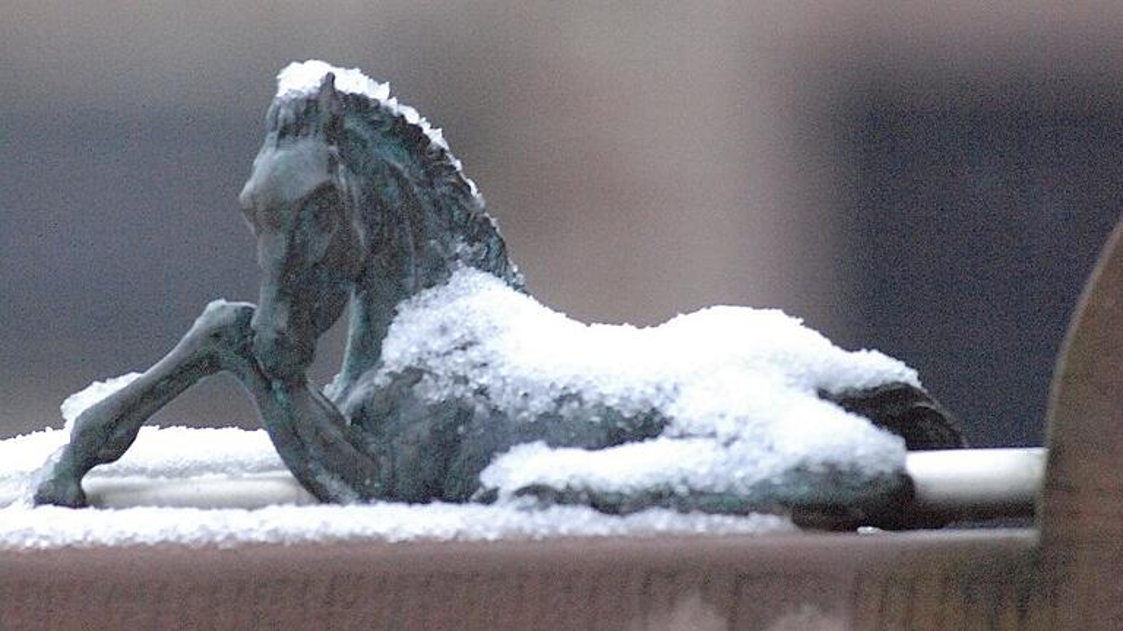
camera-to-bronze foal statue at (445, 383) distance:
66.0 centimeters
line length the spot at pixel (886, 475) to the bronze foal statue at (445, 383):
12.7 centimeters
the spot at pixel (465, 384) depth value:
66.0 centimeters
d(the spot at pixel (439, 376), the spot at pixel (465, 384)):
0.8 centimeters
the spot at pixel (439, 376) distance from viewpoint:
66.2 centimeters
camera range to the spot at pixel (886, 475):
61.7 centimeters
